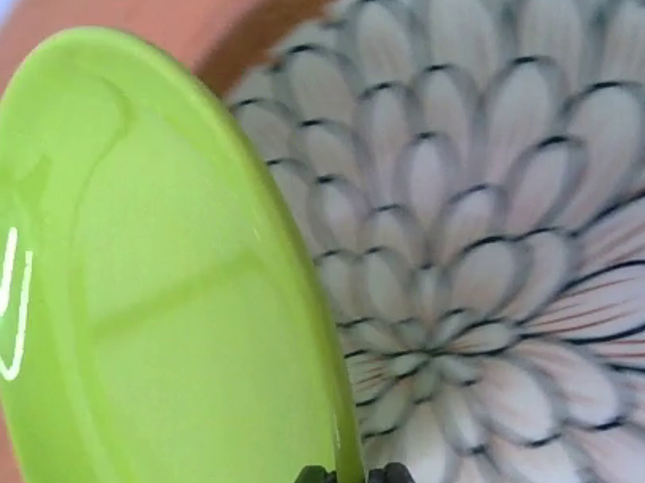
the spot at pixel <70, 164> ↔ the petal-patterned plate at pixel <582, 358> distance: 13 cm.
range offset the spot at pixel <70, 164> behind the spot at pixel <281, 442>: 3 cm.
sensor-to-petal-patterned plate at pixel <582, 358> distance: 14 cm.
